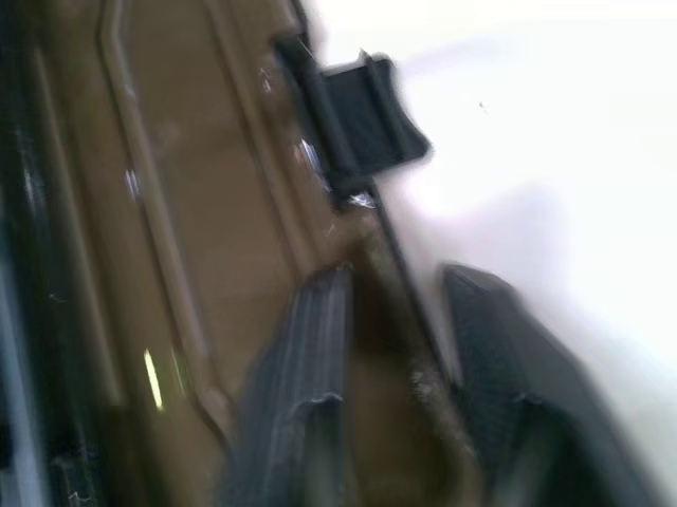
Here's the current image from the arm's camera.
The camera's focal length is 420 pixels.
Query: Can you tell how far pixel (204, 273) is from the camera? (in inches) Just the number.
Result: 3.6
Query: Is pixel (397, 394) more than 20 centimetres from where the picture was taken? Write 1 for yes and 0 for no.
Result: 0
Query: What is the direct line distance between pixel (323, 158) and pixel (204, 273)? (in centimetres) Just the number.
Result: 3.6
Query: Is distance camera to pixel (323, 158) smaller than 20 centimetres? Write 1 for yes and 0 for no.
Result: 1
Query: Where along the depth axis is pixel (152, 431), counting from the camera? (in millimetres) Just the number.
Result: 82
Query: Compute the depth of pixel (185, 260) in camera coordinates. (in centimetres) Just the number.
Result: 9.1
